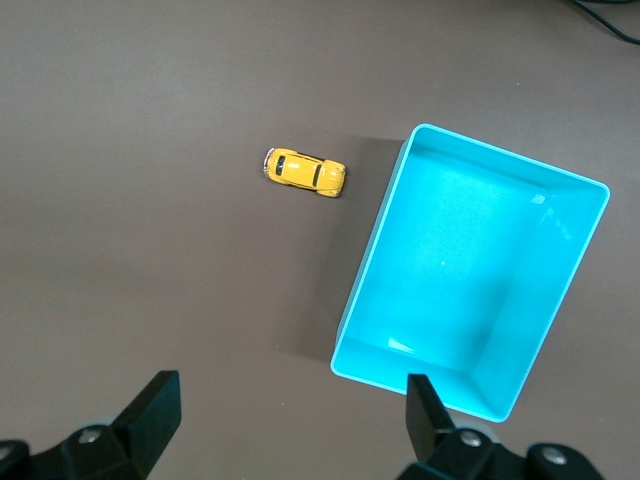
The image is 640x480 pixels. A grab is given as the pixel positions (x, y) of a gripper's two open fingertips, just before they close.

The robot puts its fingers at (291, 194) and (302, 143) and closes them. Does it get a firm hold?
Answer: Yes

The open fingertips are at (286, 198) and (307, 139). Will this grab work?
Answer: Yes

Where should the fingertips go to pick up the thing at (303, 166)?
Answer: [[298, 193], [310, 147]]

